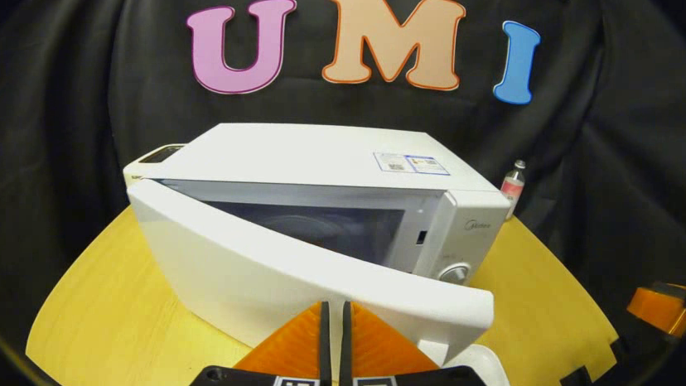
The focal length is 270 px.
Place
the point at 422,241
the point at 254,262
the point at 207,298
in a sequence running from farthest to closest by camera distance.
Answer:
the point at 422,241, the point at 207,298, the point at 254,262

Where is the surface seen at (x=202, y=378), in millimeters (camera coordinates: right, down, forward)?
(-47, 71, 59)

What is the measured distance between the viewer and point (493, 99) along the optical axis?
1.895ft

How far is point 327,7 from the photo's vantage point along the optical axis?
469mm

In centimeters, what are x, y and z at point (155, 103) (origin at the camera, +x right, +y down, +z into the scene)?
(-54.6, -30.0, 58.9)

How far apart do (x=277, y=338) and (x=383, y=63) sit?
0.619 metres

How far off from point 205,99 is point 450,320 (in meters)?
0.759

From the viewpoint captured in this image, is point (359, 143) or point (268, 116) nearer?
point (359, 143)

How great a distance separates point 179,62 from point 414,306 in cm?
81.4

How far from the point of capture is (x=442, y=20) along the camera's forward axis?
47.0 cm

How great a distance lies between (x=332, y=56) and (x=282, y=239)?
541 mm

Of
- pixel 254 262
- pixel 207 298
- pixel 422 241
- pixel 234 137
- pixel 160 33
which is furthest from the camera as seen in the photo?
pixel 160 33

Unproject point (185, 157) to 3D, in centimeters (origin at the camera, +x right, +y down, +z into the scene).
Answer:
(-18.8, -4.8, 27.4)

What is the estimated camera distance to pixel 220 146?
316mm

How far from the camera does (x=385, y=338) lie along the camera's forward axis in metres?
0.103

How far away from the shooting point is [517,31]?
45.8 centimetres

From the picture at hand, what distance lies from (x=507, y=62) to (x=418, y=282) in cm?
70.1

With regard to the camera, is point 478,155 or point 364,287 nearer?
point 364,287

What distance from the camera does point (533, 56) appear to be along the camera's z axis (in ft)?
1.600

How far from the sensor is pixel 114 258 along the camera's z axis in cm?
36.8

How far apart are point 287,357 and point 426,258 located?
0.227 meters

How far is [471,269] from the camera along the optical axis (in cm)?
27.0

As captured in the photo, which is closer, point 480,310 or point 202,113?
point 480,310
